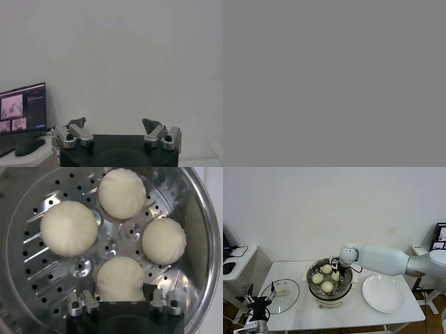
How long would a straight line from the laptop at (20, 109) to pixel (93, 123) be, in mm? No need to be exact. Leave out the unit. 412
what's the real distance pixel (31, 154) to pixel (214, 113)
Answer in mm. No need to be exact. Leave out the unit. 684
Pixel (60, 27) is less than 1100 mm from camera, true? yes
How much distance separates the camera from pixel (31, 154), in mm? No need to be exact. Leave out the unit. 466
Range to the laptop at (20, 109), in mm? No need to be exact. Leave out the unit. 786
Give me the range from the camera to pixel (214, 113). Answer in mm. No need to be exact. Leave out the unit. 593
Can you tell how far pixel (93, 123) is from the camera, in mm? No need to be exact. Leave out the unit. 720
